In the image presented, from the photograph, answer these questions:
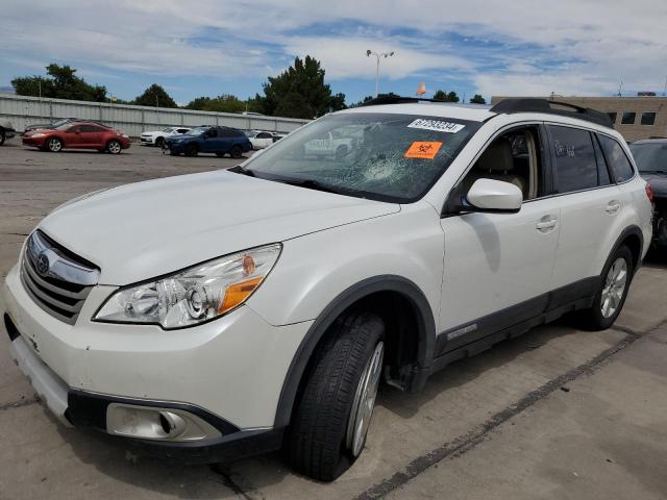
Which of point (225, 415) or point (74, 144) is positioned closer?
point (225, 415)

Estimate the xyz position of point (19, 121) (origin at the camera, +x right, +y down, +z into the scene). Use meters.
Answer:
(-19.91, -8.15, 36.06)

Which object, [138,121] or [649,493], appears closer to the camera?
[649,493]

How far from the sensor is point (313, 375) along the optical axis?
236 cm

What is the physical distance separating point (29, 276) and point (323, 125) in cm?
218

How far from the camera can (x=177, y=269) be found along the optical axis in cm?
209

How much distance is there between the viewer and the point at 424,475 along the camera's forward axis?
2.67m

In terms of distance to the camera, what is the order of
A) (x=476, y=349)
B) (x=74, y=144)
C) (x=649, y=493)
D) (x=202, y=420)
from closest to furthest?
(x=202, y=420) → (x=649, y=493) → (x=476, y=349) → (x=74, y=144)

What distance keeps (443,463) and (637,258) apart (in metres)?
3.28

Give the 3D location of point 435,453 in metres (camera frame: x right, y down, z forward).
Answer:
(0.51, 1.02, 2.86)

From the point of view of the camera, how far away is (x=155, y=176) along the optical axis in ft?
53.4

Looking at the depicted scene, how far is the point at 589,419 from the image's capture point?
3.33m

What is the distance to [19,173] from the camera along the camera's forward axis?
14.3m

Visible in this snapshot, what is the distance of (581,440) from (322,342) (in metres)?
1.68

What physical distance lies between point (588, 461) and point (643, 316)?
3.04m

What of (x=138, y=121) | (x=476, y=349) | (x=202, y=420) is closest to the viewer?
(x=202, y=420)

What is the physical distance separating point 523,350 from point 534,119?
1755 millimetres

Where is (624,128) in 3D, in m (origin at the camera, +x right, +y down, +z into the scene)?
(37.90, -15.80, 74.06)

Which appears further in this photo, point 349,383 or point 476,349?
point 476,349

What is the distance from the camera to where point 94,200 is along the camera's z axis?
9.88ft

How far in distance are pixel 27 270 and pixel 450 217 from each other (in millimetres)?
2043

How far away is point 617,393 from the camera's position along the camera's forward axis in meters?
3.71

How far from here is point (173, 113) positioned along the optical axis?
4384 centimetres
